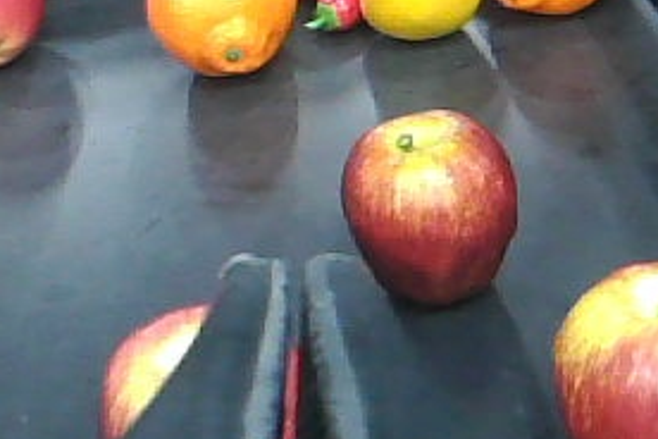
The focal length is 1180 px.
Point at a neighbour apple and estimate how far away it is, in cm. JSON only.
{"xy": [427, 177], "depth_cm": 48.7}
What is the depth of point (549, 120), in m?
0.655
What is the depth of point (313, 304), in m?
0.108
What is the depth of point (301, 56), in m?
0.769
